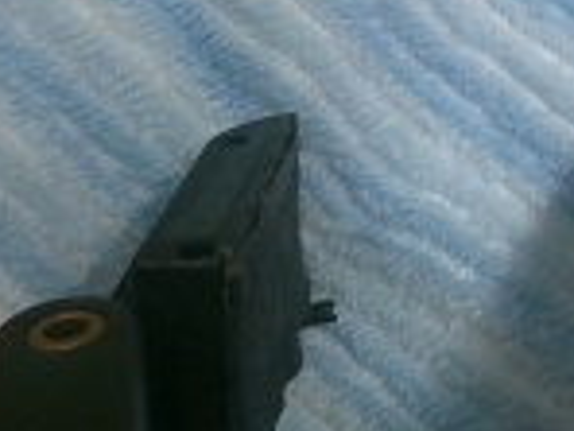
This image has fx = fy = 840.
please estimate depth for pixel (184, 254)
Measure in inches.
Its depth is about 3 inches.
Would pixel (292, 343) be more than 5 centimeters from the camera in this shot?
Yes
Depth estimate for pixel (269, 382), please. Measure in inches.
About 3 inches from the camera.
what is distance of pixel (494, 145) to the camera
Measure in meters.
Roughly 0.12 meters.
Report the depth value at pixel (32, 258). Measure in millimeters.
About 105 millimeters.
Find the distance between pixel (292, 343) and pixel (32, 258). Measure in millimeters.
33 millimeters or so.
